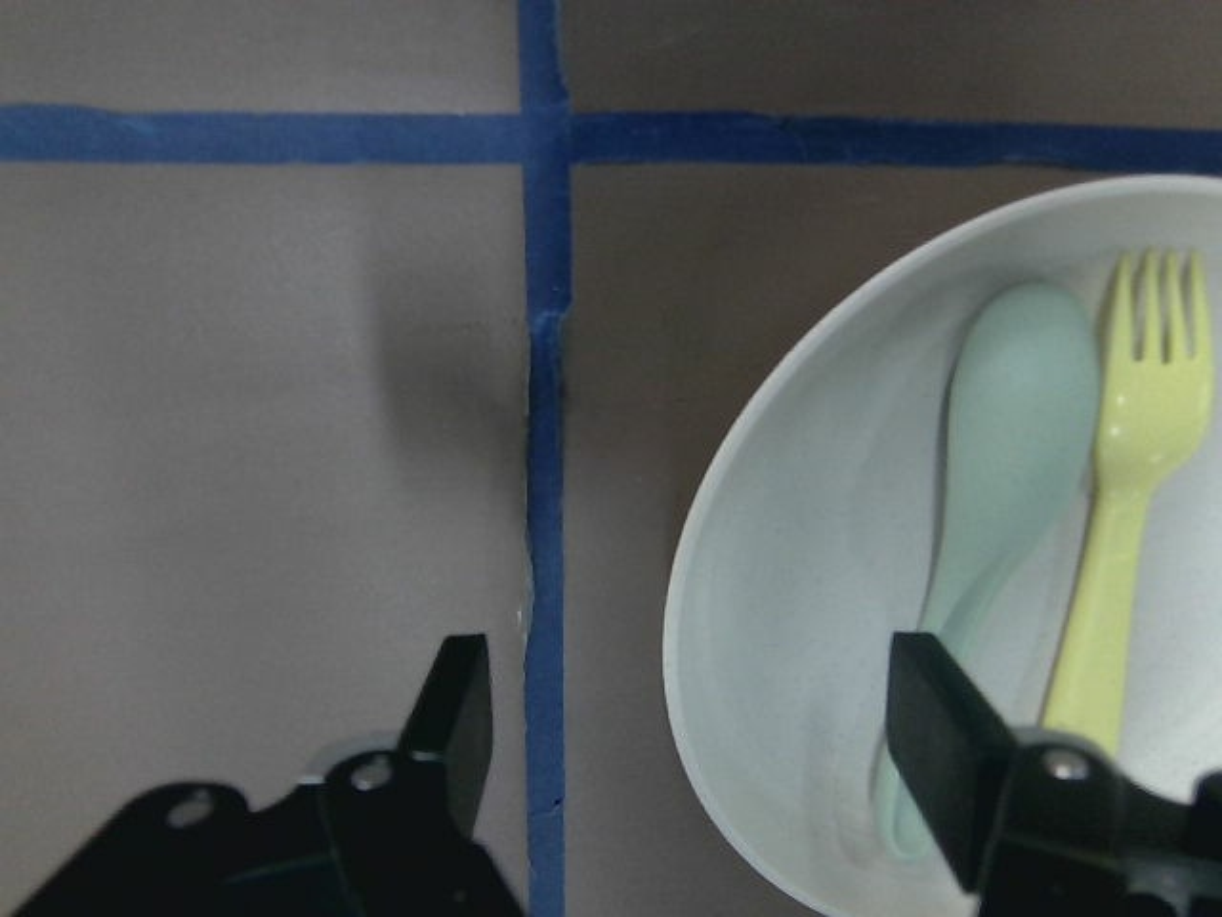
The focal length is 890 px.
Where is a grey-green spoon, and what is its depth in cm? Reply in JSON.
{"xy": [1024, 386], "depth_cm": 19.6}
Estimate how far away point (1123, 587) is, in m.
0.223
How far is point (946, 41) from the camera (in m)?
0.186
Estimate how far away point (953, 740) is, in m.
0.119
